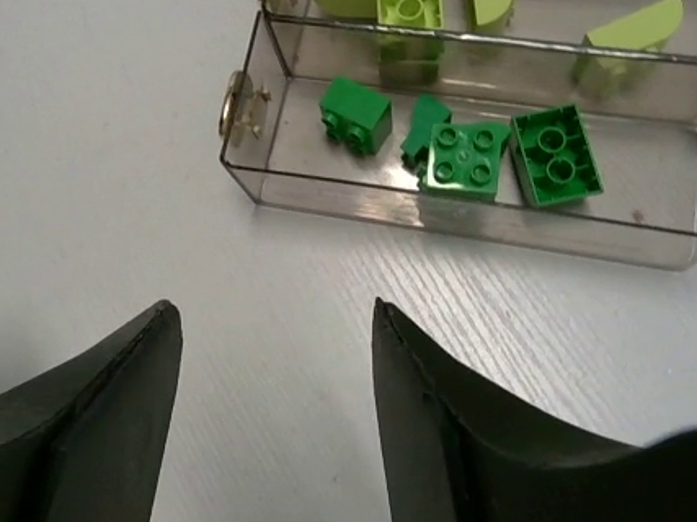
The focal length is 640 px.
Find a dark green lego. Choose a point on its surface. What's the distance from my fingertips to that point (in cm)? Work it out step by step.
Where the fingertips would meet: at (275, 317), depth ≈ 14.9 cm
Dark green lego: at (554, 159), depth ≈ 30.8 cm
Ahead = object depth − fingertip depth = 30.8 − 14.9 = 15.9 cm
Right of the fingertips ≈ 12.8 cm
Down from the fingertips ≈ -5.9 cm
Straight-line distance = √(ahead² + right² + down²) = √(15.9² + 12.8² + (-5.9)²) = 21.2 cm
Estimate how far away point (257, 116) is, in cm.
32.4
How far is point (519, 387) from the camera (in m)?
0.306
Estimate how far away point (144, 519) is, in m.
0.117
